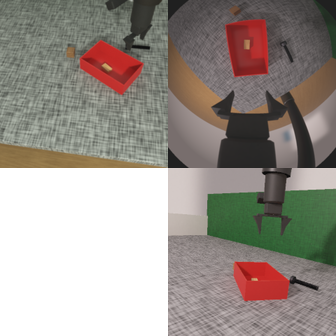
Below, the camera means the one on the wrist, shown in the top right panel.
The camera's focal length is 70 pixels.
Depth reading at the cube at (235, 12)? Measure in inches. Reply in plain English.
In this image, the depth of the cube at (235, 12) is roughly 5.2 inches.
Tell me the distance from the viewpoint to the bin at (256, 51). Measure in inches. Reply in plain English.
The camera is separated from the bin at (256, 51) by 9.7 inches.
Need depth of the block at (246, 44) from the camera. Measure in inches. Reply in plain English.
The depth of the block at (246, 44) is 8.6 inches.
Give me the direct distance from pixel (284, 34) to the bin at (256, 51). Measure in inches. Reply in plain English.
The 3D distance between pixel (284, 34) and the bin at (256, 51) comes to 6.1 inches.
